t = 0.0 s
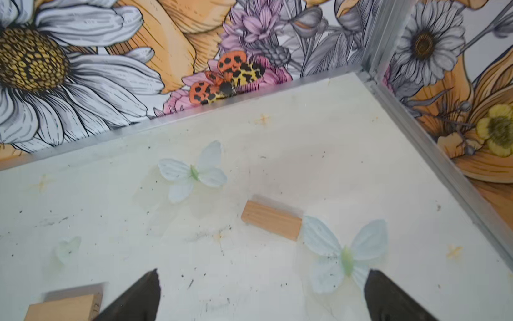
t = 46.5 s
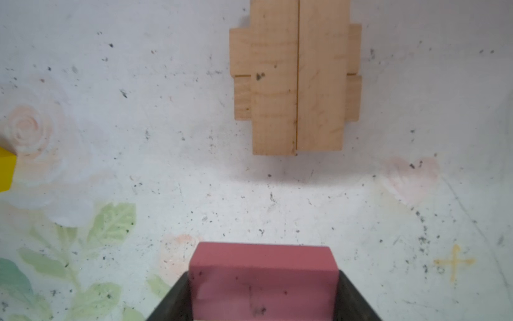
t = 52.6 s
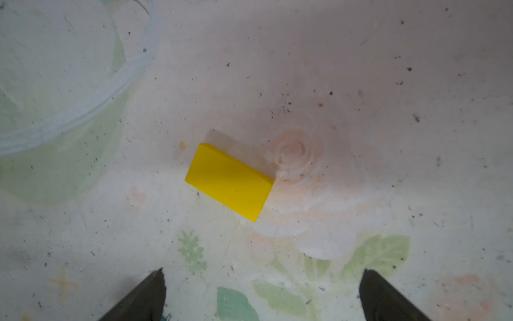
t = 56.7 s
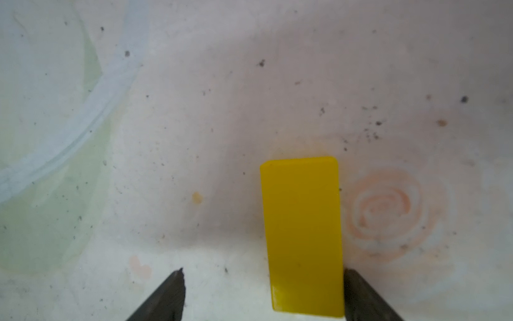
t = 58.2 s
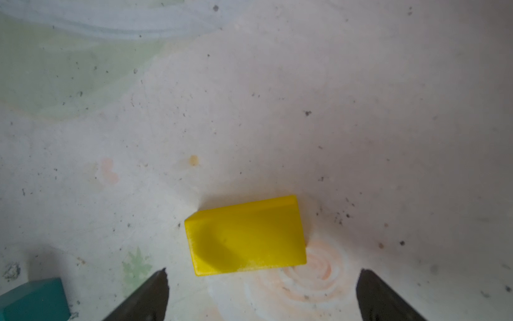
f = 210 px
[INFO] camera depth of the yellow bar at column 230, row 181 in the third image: 15.1cm
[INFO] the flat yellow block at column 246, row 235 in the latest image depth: 10.7cm
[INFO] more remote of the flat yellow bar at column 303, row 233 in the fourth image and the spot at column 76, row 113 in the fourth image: the spot at column 76, row 113 in the fourth image
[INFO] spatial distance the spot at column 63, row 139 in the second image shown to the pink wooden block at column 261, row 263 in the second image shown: 17.7cm
